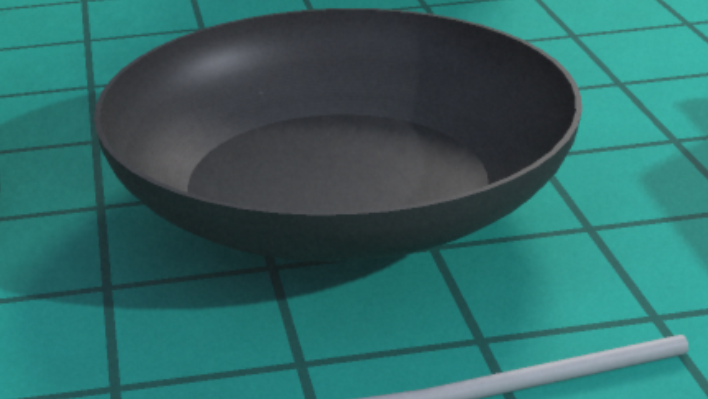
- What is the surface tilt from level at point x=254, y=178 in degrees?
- Approx. 0 degrees
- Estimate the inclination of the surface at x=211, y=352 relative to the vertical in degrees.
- Approx. 90 degrees
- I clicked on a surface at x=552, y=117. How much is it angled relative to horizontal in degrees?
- Approx. 57 degrees
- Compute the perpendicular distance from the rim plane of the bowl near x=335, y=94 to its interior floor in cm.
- Approx. 1.9 cm
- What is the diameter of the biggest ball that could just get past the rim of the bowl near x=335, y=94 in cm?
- Approx. 9.4 cm
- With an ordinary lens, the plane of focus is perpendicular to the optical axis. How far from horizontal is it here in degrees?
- Approx. 61 degrees
